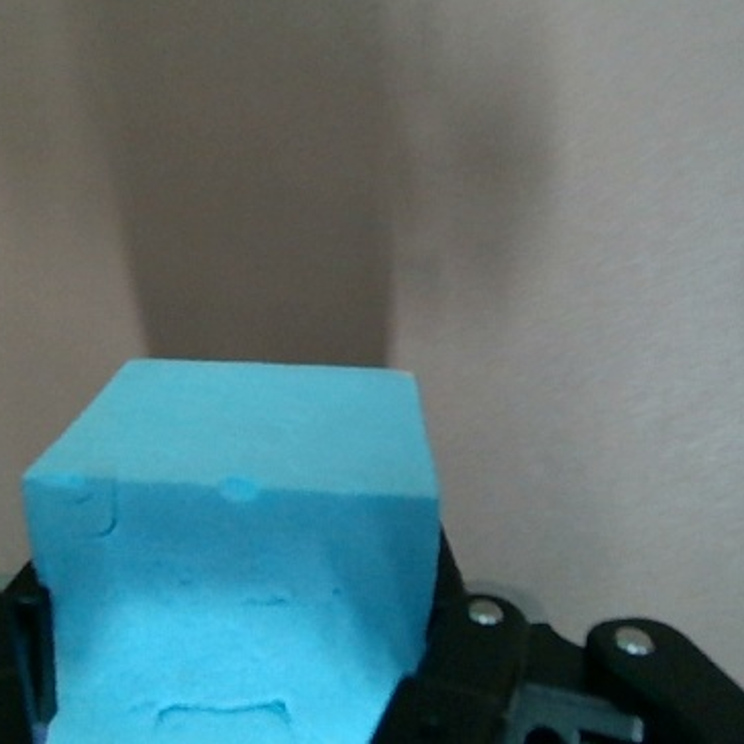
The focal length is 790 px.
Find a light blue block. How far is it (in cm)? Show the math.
Location: (233, 518)
Edges: (33, 552), (435, 552)
Apparent size = 435 - 33 = 402 px
True size ≈ 6.0 cm
Distance = focal length * true size / apparent size = 790 * 6.0 / 402 = 11.8 cm
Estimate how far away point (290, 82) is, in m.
0.19
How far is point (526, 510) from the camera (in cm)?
20.4
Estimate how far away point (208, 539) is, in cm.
11.4
